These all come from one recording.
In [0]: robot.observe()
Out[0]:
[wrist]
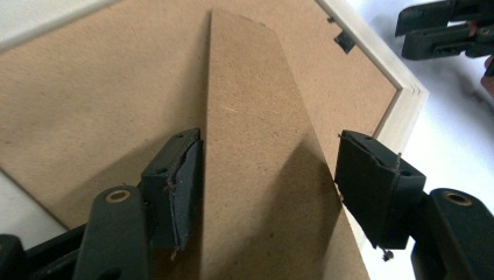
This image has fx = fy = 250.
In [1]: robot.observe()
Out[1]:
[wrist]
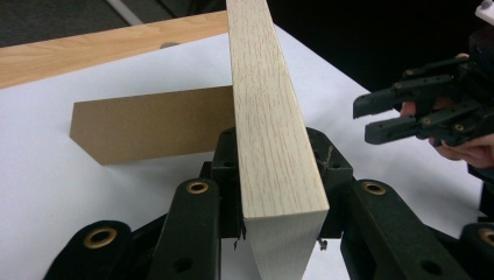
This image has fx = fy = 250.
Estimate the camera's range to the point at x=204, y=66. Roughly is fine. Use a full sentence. Judging by eye, the point at x=204, y=66 is 0.39 metres from the camera.
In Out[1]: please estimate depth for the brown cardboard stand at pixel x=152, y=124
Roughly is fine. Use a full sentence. From the lens, the brown cardboard stand at pixel x=152, y=124 is about 0.22 metres away.
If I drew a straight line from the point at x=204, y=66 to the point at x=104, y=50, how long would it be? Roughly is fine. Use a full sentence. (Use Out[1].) distance from the point at x=204, y=66 to the point at x=104, y=50 is roughly 0.15 metres
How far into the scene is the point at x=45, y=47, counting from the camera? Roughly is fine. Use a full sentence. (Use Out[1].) Relative to the camera, the point at x=45, y=47 sits at a depth of 0.34 metres.
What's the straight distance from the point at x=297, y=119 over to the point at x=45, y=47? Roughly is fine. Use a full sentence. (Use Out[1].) A string stretched from the point at x=297, y=119 to the point at x=45, y=47 would measure 0.40 metres.
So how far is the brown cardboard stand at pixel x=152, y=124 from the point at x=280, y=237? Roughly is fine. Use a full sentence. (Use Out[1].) The actual distance between the brown cardboard stand at pixel x=152, y=124 and the point at x=280, y=237 is close to 0.18 metres.
